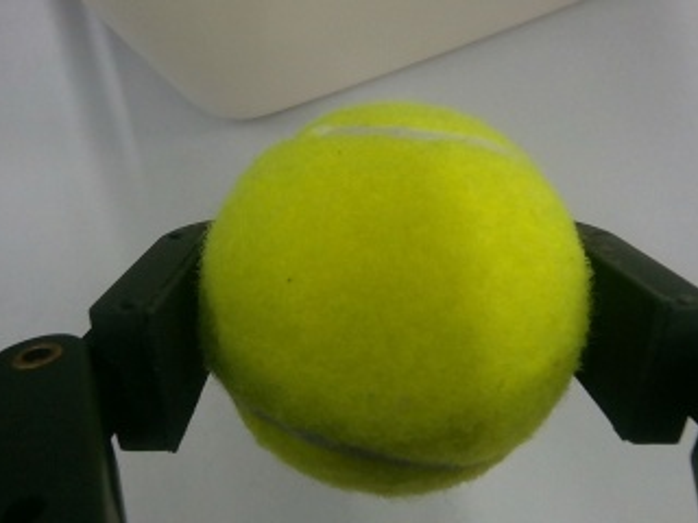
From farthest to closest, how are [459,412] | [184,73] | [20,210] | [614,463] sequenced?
[20,210] → [614,463] → [184,73] → [459,412]

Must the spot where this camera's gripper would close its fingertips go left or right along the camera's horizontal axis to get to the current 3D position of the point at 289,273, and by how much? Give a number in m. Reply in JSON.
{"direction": "left", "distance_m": 0.017}

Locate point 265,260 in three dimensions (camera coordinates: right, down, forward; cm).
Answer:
(-1.3, 0.0, 7.2)

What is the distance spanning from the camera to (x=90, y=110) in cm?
23.2

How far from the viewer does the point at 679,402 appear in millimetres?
75

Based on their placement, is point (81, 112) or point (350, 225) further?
point (81, 112)

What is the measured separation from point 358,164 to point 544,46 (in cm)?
19.3

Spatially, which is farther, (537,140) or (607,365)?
(537,140)

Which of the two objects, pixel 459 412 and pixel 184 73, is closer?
pixel 459 412

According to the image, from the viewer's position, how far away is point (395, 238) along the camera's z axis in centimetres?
6.9

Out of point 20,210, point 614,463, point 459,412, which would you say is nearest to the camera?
point 459,412

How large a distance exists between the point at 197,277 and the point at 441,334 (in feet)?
0.14

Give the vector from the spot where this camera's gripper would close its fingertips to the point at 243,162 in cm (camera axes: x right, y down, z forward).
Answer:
(-5.9, -5.4, 11.3)

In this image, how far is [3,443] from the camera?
55mm

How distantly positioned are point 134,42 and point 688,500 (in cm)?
28.6

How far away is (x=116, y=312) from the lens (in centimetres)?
6.8

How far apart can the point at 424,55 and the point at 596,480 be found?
0.20 metres

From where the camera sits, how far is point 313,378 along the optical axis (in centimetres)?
7.0

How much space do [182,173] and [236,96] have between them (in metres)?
0.05

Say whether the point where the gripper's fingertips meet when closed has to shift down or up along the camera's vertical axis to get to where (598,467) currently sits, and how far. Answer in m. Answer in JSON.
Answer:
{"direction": "down", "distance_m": 0.084}

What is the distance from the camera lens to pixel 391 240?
6.9 centimetres

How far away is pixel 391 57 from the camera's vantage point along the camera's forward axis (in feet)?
0.67

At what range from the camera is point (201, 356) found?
86mm

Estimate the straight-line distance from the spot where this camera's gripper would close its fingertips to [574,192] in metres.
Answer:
0.14

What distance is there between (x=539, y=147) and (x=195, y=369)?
0.624 feet

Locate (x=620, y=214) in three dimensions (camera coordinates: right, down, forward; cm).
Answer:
(12.3, -2.1, 21.4)

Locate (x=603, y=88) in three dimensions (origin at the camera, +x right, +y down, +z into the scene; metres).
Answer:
(0.117, -0.080, 0.217)
